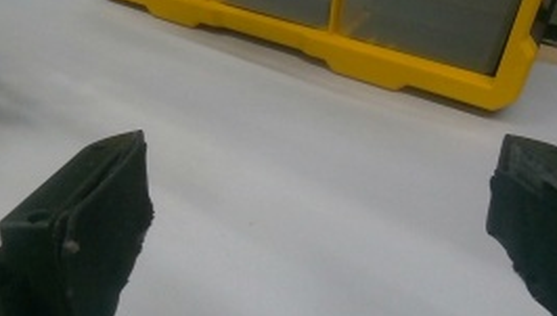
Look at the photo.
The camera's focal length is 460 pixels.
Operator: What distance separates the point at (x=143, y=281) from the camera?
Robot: 0.192m.
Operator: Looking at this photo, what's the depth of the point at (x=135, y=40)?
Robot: 0.376m.
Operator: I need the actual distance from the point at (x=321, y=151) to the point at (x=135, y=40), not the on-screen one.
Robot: 0.205m.
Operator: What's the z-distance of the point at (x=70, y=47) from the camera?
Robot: 0.362m.
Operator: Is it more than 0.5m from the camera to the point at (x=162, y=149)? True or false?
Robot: False.
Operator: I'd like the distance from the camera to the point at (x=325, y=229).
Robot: 0.220m.
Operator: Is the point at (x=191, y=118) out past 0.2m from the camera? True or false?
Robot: True.
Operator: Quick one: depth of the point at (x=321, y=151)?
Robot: 0.266m.
